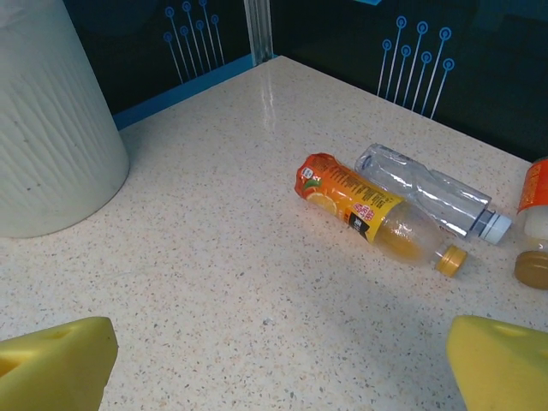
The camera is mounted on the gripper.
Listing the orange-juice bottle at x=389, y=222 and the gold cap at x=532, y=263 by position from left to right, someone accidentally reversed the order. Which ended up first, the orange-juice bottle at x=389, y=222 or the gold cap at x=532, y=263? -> the gold cap
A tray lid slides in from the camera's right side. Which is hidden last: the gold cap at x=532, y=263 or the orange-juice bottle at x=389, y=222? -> the orange-juice bottle
